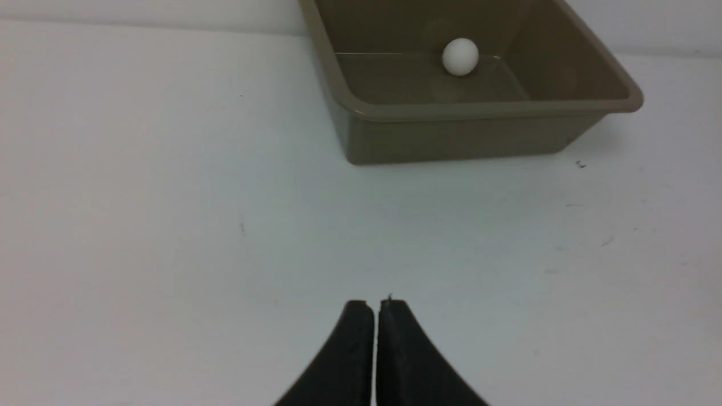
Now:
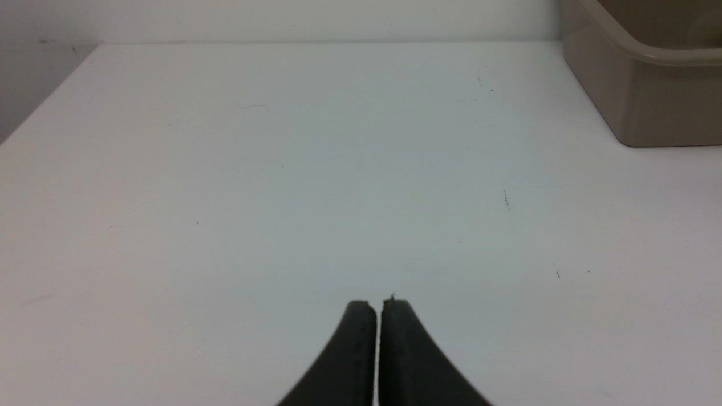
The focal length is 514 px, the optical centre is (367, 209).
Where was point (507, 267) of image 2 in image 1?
[236, 306]
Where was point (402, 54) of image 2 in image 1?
[144, 43]
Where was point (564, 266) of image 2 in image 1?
[286, 297]
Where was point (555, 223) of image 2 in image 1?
[283, 253]
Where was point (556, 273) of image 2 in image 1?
[279, 306]
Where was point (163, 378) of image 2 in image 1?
out of view
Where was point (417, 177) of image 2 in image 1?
[155, 209]
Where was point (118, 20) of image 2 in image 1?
out of view
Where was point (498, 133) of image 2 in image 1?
[241, 151]
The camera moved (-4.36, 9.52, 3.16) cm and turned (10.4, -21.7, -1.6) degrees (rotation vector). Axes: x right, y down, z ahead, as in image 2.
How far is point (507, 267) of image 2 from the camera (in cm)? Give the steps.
Match in image 1: (236, 306)
Lens distortion: small
With the camera's turn undone = (236, 306) rotated by (-10.4, 21.7, 1.6) degrees = (429, 403)
Disparity in y = 403 - 267 = 136 px
Pixels from centre = 403 - 209 = 194 px
Depth = (focal length · move down - pixels from centre · move ahead) / disparity = (514 · 9.52 - 194 · 3.16) / 136 = (4893.28 - 613.04) / 136 = 4280.24 / 136 = 31.5 cm
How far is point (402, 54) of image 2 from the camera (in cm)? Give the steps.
Match in image 1: (144, 43)
Lens distortion: small
With the camera's turn undone = (144, 43) rotated by (-10.4, 21.7, 1.6) degrees = (359, 148)
Disparity in y = 148 - 54 = 94 px
Pixels from centre = 148 - 209 = -61 px
Depth = (focal length · move down - pixels from centre · move ahead) / disparity = (514 · 9.52 - (-61) · 3.16) / 94 = (4893.28 - (-192.76)) / 94 = 5086.04 / 94 = 54.1 cm
